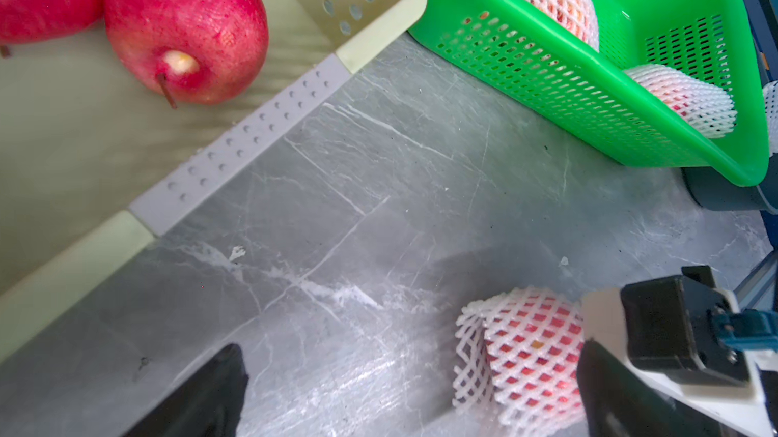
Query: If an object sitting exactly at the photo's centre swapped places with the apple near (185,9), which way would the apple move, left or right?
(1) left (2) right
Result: (2) right
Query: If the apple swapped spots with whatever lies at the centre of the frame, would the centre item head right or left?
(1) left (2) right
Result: (1) left
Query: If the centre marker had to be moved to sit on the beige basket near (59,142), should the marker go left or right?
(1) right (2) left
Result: (2) left
